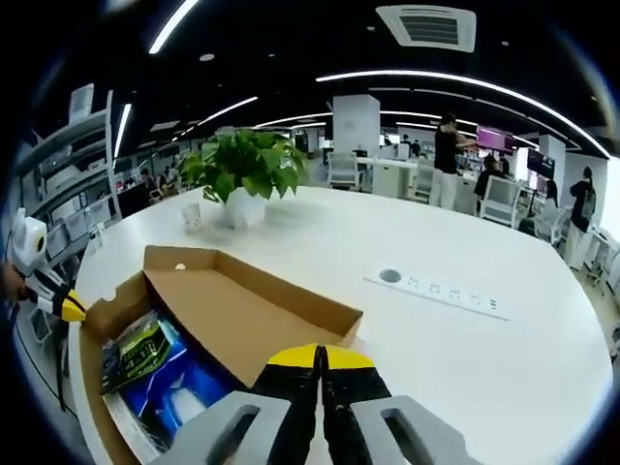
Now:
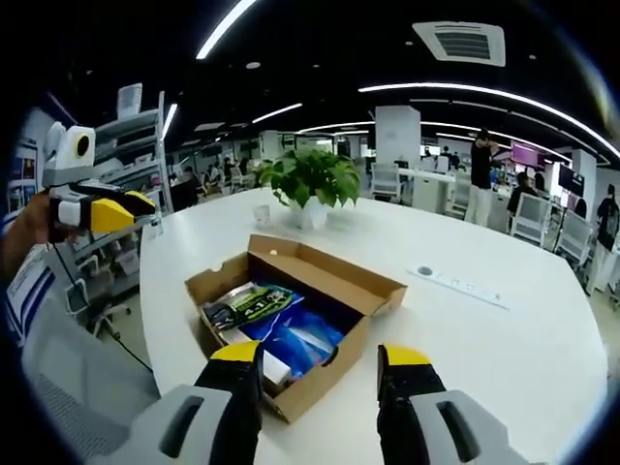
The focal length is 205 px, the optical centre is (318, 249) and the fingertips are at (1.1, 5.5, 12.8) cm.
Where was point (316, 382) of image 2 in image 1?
out of view
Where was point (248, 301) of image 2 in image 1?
[135, 346]
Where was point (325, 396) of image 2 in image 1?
out of view
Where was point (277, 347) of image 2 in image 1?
[157, 422]
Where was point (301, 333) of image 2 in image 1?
[188, 403]
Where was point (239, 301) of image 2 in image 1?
[130, 344]
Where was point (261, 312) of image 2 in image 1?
[139, 368]
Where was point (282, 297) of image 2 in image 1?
[162, 347]
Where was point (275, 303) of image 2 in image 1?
[155, 355]
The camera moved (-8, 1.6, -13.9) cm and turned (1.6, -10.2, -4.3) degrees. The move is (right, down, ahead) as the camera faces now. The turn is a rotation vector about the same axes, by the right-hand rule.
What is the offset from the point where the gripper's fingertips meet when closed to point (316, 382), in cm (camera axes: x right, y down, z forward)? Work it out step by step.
In image 1: out of view, so can't triangulate
Depth ≈ 18.9 cm
Right of the camera ≈ -0.3 cm
Down from the camera ≈ 14.4 cm
Offset = (right, down, depth) - fingertips = (-0.3, 14.4, 18.9) - (1.1, 5.5, 12.8) = (-1.4, 8.9, 6.1) cm
Would closing now pinch that exact spot? no
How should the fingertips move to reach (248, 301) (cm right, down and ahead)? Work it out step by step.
In image 1: (135, 346)
Lens distortion: too large to triangulate
Depth ≈ 32.5 cm
Right of the camera ≈ -11.9 cm
Down from the camera ≈ 8.9 cm
Offset = (right, down, depth) - fingertips = (-11.9, 8.9, 32.5) - (1.1, 5.5, 12.8) = (-13.0, 3.4, 19.7) cm
Would closing now pinch that exact spot? no
